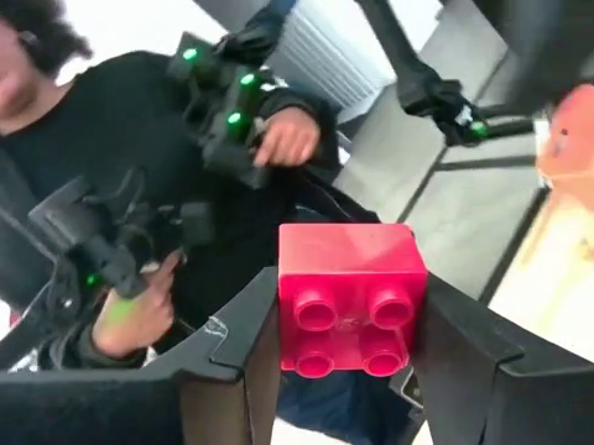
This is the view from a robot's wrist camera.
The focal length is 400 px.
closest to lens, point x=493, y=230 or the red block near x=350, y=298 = the red block near x=350, y=298
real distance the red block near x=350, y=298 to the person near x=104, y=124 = 24.6 inches
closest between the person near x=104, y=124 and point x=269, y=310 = point x=269, y=310
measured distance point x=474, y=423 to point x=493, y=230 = 73.6 inches
